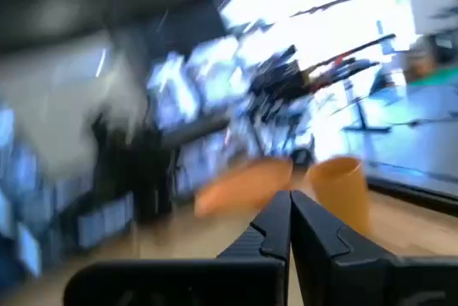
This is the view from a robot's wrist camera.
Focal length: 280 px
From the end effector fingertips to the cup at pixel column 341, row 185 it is 26 centimeters.
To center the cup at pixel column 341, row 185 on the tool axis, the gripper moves 9 centimeters to the right and 10 centimeters down.
